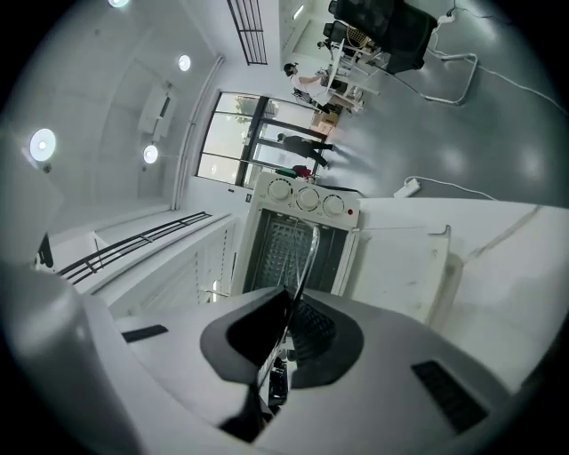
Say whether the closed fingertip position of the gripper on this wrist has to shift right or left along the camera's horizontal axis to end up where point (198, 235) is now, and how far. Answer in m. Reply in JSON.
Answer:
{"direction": "left", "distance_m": 1.931}

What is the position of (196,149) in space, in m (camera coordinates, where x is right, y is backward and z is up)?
(-3.286, -3.928, 2.646)

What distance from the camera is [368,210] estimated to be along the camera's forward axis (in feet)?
0.981

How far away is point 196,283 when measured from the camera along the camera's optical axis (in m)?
3.077

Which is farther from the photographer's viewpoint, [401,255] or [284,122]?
[284,122]

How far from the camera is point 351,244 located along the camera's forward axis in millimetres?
298

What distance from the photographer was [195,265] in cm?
288.4

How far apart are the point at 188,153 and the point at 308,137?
429.1cm

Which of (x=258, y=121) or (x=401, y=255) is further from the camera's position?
(x=258, y=121)

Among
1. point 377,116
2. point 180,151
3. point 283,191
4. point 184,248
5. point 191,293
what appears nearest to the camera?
point 283,191

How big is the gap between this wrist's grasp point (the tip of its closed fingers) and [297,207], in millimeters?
199

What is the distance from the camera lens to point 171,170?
11.995 feet

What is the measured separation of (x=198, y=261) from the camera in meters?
3.009

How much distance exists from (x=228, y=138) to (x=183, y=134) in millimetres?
1598

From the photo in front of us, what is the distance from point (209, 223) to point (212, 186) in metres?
1.814

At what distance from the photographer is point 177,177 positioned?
3.774 metres

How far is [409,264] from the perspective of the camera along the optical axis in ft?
0.528

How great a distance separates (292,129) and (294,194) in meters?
4.906

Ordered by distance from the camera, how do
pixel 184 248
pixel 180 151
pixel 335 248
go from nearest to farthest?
pixel 335 248 < pixel 184 248 < pixel 180 151

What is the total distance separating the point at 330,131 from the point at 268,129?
2.095 metres

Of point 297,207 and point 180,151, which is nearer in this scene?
point 297,207

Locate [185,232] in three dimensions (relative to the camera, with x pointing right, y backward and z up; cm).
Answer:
(-206.4, -233.4, -18.2)

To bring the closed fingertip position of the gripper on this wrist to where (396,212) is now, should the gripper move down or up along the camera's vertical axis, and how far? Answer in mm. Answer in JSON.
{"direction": "up", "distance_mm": 73}

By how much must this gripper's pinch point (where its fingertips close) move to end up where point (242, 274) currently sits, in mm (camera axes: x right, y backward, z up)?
(-93, -172, -59)

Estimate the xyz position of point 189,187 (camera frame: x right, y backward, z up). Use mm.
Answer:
(-3652, -4293, 1358)

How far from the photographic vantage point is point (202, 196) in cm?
439.6

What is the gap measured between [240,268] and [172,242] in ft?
8.461
